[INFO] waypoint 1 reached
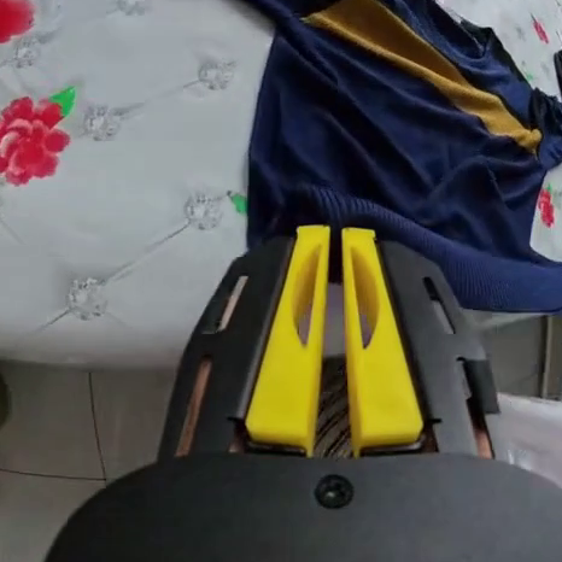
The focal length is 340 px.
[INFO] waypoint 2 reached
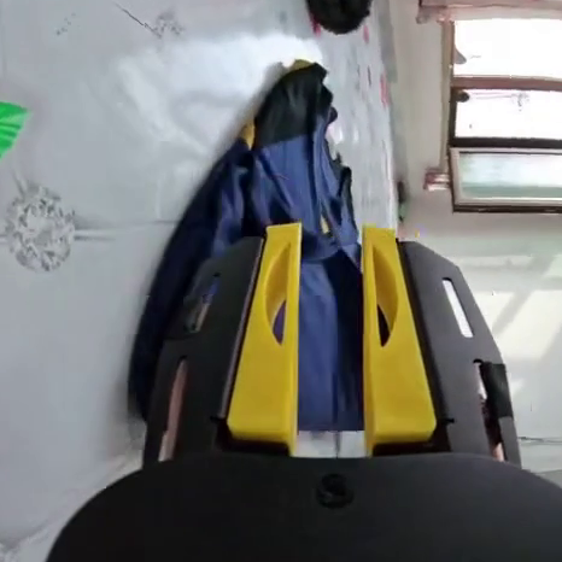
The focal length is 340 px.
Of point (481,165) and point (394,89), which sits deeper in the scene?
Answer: point (481,165)
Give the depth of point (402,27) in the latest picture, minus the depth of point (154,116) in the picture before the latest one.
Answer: 1.224 m
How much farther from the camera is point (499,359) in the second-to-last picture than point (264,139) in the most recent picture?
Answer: 1.287 m
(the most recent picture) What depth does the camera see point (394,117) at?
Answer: 2.116 m
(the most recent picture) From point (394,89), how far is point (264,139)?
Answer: 2.081 m
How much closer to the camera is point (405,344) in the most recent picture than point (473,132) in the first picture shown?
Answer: 0.332 m
